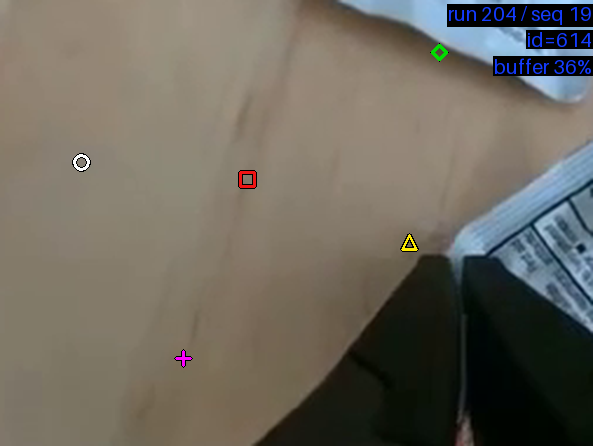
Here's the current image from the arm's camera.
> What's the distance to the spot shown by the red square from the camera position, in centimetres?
13 cm
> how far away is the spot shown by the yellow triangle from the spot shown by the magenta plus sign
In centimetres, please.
4 cm
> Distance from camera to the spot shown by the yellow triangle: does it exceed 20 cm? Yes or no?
No
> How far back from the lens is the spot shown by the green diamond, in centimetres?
13 cm
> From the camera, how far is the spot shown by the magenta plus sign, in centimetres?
12 cm
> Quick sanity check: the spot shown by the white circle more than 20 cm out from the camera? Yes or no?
No
